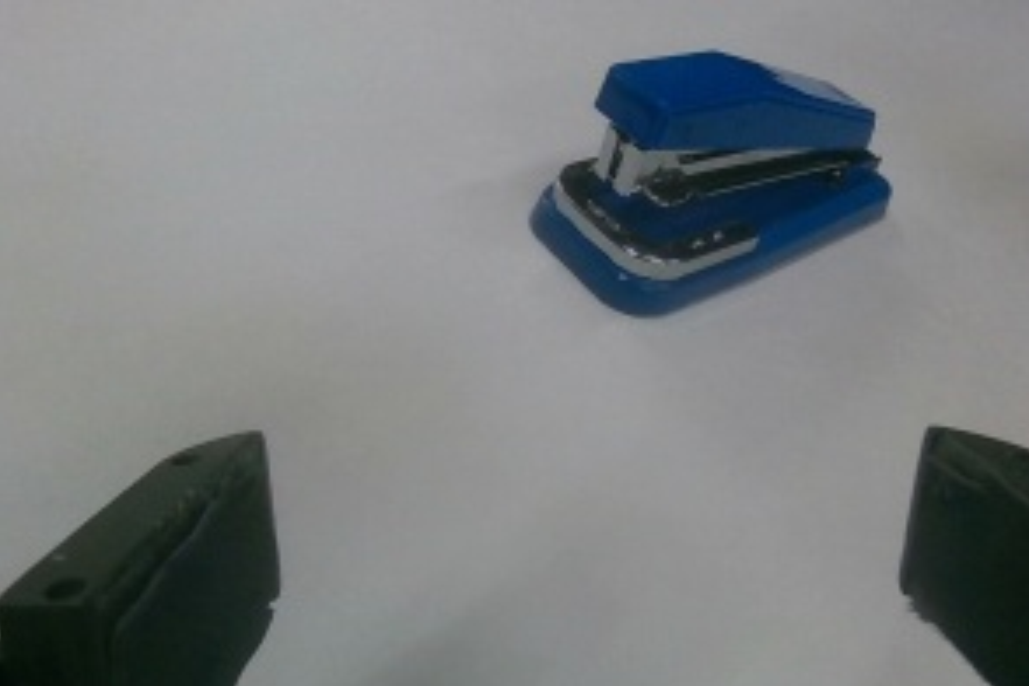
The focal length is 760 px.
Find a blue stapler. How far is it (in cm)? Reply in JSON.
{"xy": [729, 180], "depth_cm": 23.0}
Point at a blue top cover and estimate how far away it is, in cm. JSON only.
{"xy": [701, 99], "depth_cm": 19.5}
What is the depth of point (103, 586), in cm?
6.3
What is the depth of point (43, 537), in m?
0.148
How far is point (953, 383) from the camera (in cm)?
22.6
